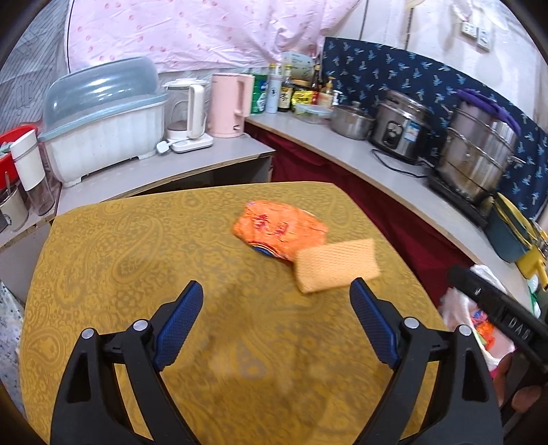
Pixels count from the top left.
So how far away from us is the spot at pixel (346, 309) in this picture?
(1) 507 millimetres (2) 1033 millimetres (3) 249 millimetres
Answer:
3
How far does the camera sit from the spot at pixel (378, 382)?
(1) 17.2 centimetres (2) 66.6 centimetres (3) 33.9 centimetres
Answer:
1
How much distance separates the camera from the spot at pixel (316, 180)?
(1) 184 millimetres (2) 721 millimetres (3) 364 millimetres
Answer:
2
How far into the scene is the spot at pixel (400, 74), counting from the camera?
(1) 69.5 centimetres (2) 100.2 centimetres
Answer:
1
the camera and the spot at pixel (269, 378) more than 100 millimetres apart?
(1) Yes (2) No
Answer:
1
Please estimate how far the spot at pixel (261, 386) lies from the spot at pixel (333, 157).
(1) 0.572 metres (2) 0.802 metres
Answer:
1
